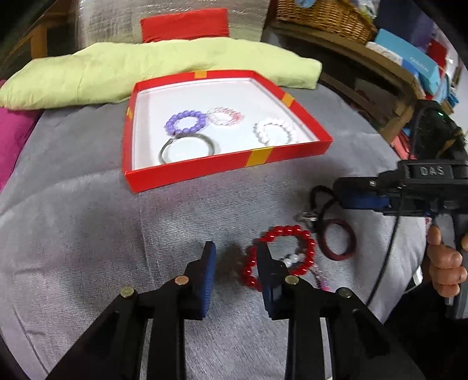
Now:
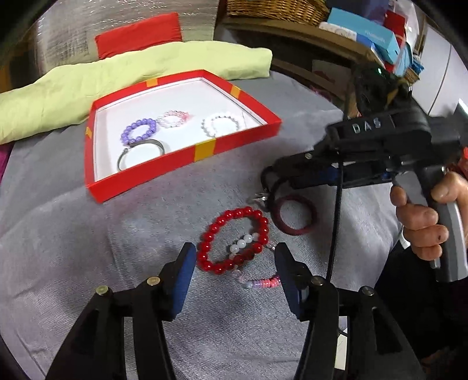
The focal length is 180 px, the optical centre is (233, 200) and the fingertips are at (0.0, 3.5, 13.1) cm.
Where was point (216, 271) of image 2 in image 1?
[258, 288]
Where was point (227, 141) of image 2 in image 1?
[281, 151]
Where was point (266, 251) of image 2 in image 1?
[308, 273]
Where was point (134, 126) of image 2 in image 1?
[180, 116]
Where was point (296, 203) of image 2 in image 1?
[339, 227]
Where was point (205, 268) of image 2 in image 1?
[247, 284]
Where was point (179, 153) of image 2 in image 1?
[234, 156]
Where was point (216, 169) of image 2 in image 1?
[267, 179]
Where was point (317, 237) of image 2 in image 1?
[353, 265]
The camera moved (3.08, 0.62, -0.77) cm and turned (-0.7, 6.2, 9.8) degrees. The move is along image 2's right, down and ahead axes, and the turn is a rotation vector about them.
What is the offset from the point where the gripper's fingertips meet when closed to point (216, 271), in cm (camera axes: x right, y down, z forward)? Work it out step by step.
In image 1: (258, 288)
Lens distortion: too large to triangulate
Depth ≈ 13.6 cm
Right of the camera ≈ -1.4 cm
Down from the camera ≈ 5.7 cm
Offset = (right, down, depth) - fingertips = (-1.4, 5.7, 13.6) - (0.0, 3.5, 13.1) = (-1.4, 2.2, 0.5) cm
Is that point where the fingertips would close? no
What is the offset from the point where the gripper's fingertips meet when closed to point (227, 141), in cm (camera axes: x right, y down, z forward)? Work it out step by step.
In image 1: (281, 151)
Lens distortion: too large to triangulate
Depth ≈ 21.0 cm
Right of the camera ≈ -0.7 cm
Down from the camera ≈ -7.3 cm
Offset = (right, down, depth) - fingertips = (-0.7, -7.3, 21.0) - (0.0, 3.5, 13.1) = (-0.7, -10.8, 7.9) cm
Is that point where the fingertips would close? no
